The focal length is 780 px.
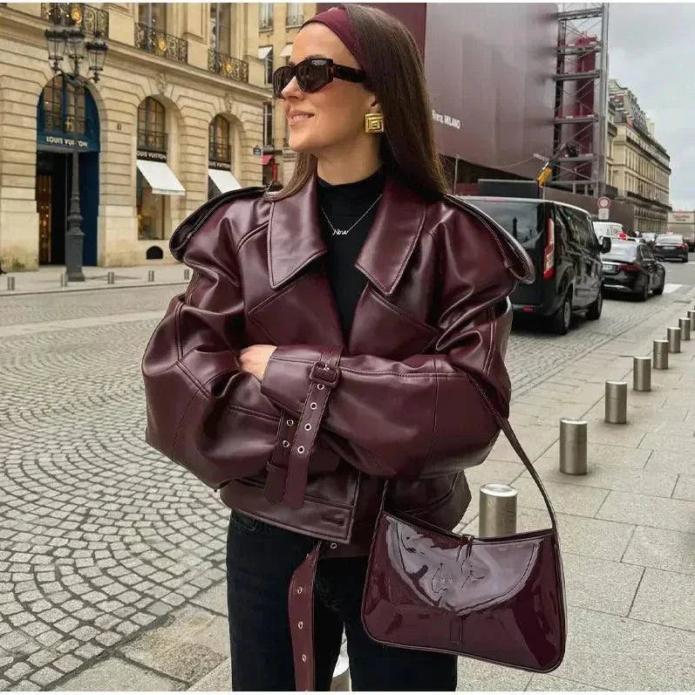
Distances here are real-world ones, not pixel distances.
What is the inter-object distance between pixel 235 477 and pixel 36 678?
66.5 inches

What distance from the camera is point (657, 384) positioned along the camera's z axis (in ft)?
27.4

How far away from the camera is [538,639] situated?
1.39 meters

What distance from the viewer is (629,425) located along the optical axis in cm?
653

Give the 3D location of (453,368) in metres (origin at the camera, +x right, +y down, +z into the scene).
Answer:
(0.19, 0.04, 1.40)

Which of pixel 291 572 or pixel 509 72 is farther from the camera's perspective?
pixel 509 72

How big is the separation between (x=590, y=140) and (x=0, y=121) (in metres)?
44.4

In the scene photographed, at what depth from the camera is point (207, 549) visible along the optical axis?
12.6 ft

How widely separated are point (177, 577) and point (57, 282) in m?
18.1

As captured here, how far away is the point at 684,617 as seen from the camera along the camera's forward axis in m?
3.09

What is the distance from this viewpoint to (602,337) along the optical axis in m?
12.5

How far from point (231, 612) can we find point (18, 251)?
23426mm

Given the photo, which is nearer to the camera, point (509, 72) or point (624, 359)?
point (624, 359)

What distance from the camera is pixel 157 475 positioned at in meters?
4.94

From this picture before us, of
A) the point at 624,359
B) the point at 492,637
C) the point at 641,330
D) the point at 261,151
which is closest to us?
the point at 492,637

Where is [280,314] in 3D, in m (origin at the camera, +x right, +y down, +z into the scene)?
(-0.13, -0.06, 1.53)

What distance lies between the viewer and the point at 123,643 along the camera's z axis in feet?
9.53

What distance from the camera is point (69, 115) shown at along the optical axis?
82.1ft

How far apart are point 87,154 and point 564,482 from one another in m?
24.9

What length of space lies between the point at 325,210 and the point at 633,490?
3.78 meters

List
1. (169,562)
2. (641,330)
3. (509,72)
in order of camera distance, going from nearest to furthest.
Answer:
1. (169,562)
2. (641,330)
3. (509,72)

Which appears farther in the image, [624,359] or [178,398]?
[624,359]

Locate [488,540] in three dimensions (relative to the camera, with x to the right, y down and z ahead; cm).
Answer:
(26, 35, 144)
